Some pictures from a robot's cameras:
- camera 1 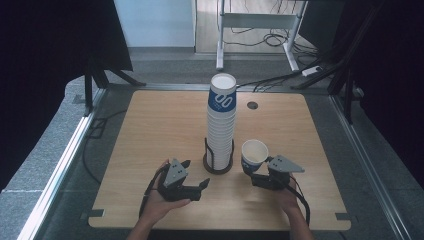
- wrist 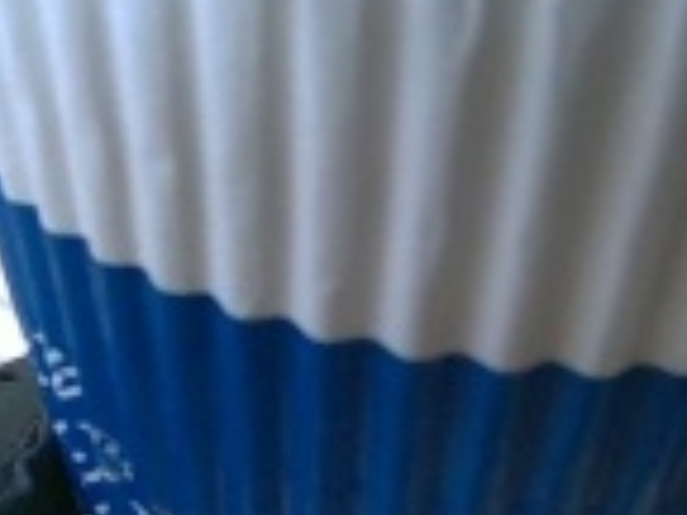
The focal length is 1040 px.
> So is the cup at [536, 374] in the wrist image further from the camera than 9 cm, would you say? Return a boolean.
false
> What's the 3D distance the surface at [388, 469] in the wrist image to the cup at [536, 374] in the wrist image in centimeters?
approx. 1.0 cm
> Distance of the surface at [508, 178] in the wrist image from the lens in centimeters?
approx. 4.4 cm
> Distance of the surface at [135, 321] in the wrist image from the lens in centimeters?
approx. 5.4 cm
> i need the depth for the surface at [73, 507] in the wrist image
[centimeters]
approx. 7.5 cm
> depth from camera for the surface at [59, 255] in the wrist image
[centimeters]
approx. 5.5 cm
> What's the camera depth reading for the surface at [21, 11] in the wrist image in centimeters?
approx. 4.8 cm
